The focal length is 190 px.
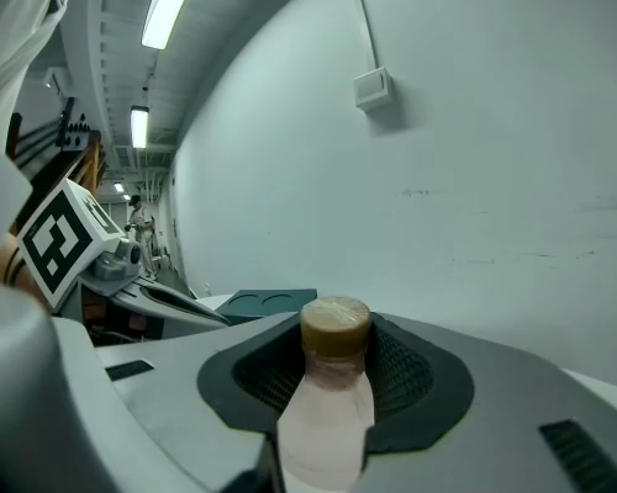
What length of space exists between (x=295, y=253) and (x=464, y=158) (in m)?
0.58

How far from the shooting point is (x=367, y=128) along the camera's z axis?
406 mm

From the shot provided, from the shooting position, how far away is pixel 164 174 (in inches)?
156.65

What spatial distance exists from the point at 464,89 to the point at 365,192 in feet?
1.11

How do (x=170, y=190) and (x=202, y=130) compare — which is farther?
(x=170, y=190)

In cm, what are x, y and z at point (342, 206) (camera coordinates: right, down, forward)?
(9.4, -11.2, 50.3)

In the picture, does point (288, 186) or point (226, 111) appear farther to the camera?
point (226, 111)

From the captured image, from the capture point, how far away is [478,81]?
0.651ft

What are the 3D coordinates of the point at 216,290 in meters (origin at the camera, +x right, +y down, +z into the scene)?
(-0.784, 0.379, 1.539)

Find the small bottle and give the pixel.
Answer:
(326, 414)

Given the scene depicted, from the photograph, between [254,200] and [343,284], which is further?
[254,200]

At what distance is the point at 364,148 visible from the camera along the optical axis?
422 millimetres

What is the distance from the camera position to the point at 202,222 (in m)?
1.59

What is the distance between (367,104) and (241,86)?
95.7cm

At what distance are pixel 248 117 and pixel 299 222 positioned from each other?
0.66 metres

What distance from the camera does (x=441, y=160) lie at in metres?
0.30

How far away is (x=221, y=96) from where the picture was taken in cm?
109.1

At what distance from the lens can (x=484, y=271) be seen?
0.28 meters
